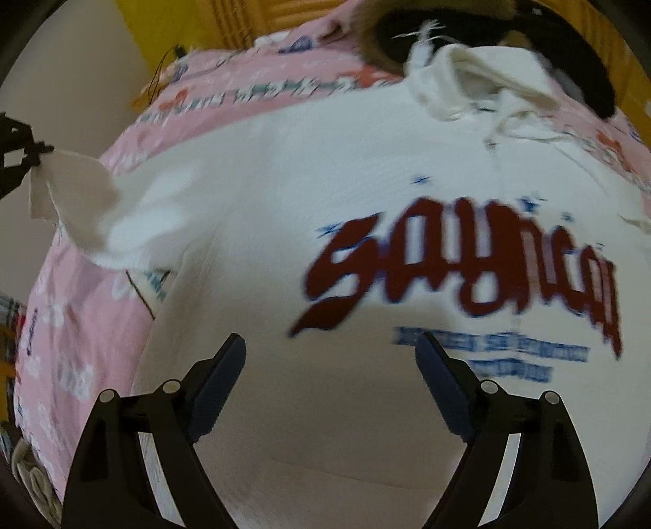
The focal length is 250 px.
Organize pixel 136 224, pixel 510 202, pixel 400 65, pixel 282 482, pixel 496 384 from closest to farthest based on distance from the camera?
pixel 496 384
pixel 282 482
pixel 510 202
pixel 136 224
pixel 400 65

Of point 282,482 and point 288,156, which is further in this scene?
point 288,156

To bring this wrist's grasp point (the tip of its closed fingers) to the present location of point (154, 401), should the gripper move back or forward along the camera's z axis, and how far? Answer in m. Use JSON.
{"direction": "back", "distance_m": 0.071}

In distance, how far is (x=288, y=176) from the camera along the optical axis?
23.6 cm

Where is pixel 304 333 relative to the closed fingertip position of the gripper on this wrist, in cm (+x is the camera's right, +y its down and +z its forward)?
(-1.7, 0.7, 3.4)

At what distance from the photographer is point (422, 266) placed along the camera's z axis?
170mm

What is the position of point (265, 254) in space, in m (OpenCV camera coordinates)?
(-0.050, -0.012, 0.197)

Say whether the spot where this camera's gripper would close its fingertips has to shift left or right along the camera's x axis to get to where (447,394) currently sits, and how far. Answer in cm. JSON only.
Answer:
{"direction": "right", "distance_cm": 4.2}

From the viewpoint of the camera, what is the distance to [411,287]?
0.539 feet

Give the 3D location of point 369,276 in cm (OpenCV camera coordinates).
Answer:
(2.9, 0.5, 17.4)

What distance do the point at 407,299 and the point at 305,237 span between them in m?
0.092

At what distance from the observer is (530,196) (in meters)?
0.176

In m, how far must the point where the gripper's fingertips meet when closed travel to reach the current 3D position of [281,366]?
0.050

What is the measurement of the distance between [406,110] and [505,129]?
129mm

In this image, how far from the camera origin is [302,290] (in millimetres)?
177

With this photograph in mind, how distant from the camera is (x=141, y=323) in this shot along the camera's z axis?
192 millimetres

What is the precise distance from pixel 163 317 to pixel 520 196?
13.72 inches

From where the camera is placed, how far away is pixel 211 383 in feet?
0.247

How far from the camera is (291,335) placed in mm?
164

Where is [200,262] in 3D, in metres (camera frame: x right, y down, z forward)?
(-0.114, -0.006, 0.204)

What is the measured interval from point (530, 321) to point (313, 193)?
8.23 inches

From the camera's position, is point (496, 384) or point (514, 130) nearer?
point (496, 384)

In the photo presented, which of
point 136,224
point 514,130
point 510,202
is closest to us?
point 510,202

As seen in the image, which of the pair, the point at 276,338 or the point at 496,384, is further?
the point at 276,338

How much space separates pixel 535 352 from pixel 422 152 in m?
0.208

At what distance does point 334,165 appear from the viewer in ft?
0.757

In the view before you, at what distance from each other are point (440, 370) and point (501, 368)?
0.087 m
